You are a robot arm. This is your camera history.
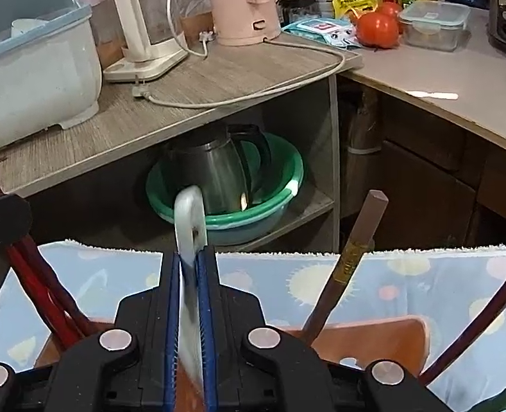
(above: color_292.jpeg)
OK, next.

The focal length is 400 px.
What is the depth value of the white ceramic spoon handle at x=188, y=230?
117 millimeters.
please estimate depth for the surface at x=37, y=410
61 millimeters.
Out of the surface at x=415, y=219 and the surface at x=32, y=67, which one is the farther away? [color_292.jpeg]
The surface at x=415, y=219.
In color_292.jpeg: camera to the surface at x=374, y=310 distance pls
325 millimeters.
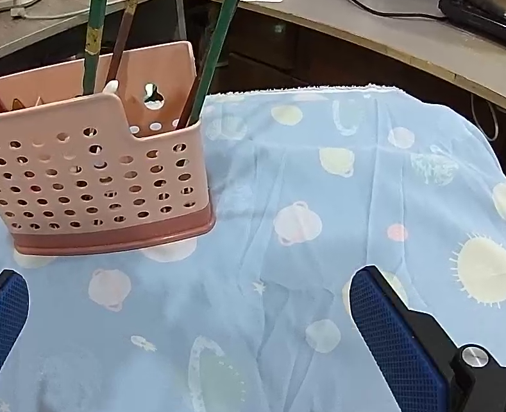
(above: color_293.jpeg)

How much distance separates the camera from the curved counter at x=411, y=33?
588 millimeters.
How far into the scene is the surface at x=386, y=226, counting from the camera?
331 millimeters.
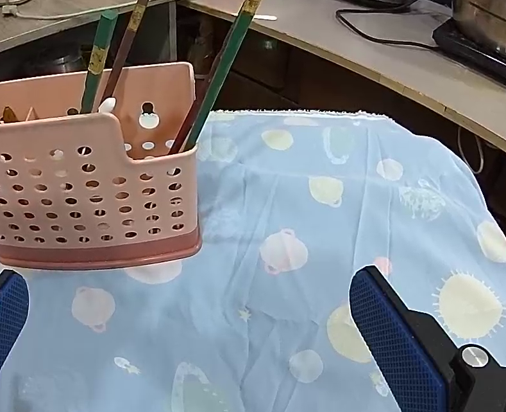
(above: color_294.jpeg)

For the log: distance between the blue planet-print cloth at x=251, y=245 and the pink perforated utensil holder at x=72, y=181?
160 millimeters.
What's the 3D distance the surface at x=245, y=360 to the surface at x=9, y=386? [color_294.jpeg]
170 millimeters.
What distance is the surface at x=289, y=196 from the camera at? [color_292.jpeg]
767 millimeters.
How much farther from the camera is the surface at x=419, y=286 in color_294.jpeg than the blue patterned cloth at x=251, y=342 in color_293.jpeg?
52 millimeters.
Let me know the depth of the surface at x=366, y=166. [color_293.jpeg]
368 millimeters.
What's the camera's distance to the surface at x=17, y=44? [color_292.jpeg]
456 millimeters.
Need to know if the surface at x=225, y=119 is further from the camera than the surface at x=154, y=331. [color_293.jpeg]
Yes.
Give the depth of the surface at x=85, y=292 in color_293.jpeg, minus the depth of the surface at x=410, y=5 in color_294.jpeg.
-551 millimeters.
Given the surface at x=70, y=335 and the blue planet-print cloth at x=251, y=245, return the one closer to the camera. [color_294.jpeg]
The surface at x=70, y=335.
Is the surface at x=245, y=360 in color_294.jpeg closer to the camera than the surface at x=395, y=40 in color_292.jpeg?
Yes.
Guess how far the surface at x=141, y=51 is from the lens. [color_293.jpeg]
268 millimeters.
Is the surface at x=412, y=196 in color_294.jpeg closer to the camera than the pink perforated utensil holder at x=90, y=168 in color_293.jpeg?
No.
